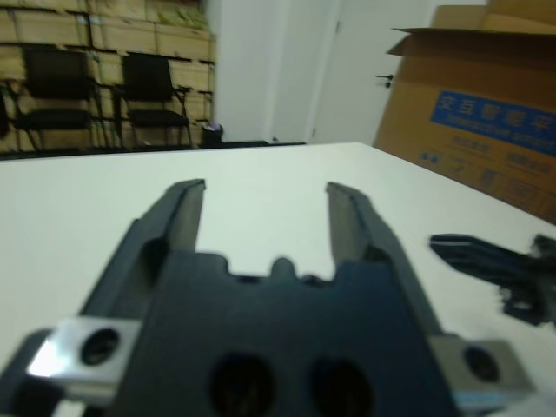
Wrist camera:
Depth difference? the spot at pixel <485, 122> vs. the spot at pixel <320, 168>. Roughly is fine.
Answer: Relative to the camera, the spot at pixel <485, 122> is deeper than the spot at pixel <320, 168> by 0.7 m.
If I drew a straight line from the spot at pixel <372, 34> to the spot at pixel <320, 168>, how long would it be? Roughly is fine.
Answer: A string stretched from the spot at pixel <372, 34> to the spot at pixel <320, 168> would measure 2.1 m.
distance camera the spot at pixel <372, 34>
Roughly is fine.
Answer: The spot at pixel <372, 34> is at a depth of 2.1 m.
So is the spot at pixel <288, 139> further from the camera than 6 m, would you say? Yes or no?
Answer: No
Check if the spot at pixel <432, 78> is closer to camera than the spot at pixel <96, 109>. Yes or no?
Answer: Yes
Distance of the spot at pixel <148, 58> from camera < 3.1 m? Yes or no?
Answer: Yes
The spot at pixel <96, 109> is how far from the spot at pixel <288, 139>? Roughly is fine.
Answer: From the spot at pixel <288, 139> to the spot at pixel <96, 109> it is 1.8 m.
